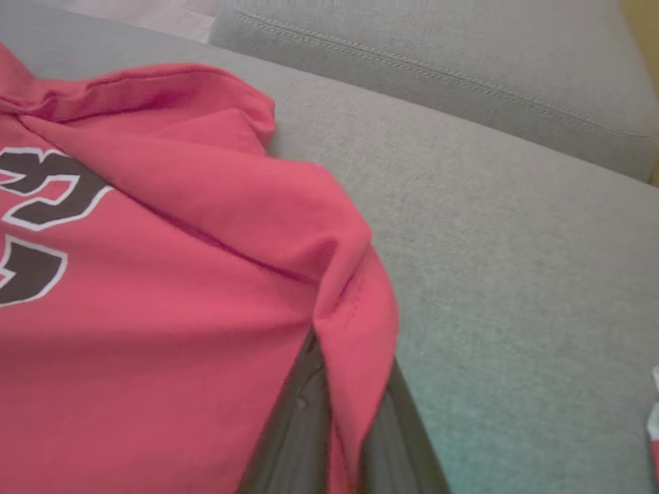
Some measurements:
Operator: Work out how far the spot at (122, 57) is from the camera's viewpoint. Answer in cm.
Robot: Approximately 23.4cm
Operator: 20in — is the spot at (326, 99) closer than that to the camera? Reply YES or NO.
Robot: YES
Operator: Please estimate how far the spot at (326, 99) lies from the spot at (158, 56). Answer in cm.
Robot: Approximately 11.9cm
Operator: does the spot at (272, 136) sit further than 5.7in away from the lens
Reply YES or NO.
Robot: YES
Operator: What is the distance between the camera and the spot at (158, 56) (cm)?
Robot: Approximately 24.2cm
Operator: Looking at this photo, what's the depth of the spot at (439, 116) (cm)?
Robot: Approximately 25.3cm
